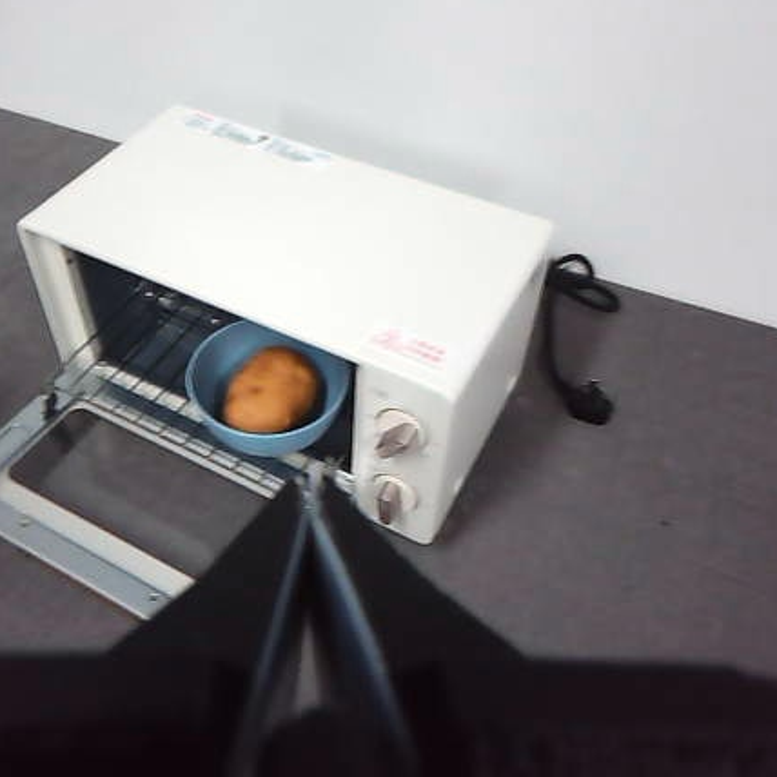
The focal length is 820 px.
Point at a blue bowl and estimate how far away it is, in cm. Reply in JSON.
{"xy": [231, 345], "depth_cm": 62.7}
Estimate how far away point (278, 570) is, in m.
0.096
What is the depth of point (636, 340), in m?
0.846
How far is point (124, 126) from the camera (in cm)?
105.3
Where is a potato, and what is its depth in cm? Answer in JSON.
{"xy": [271, 396], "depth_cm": 59.0}
